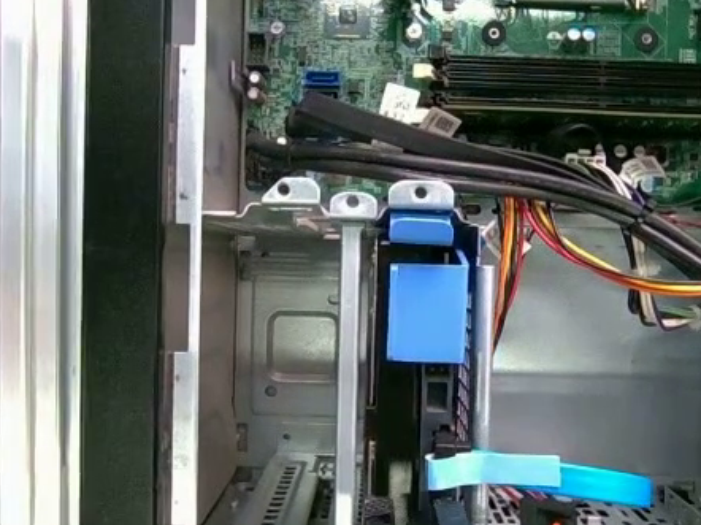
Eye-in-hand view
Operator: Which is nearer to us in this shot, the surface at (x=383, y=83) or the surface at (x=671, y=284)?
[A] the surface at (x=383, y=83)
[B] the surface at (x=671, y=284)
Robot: B
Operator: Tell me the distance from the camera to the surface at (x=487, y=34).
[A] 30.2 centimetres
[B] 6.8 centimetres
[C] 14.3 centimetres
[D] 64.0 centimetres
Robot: A
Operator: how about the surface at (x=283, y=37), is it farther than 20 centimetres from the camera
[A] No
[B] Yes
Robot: B
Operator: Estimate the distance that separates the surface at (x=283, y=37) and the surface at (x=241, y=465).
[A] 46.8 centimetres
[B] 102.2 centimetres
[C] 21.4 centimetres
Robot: C
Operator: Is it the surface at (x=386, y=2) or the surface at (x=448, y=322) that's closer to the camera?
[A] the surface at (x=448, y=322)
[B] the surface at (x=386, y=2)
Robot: A
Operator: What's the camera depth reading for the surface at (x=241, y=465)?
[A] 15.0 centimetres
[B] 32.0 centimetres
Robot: B
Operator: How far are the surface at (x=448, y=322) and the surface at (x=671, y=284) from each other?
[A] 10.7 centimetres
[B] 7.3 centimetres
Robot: A
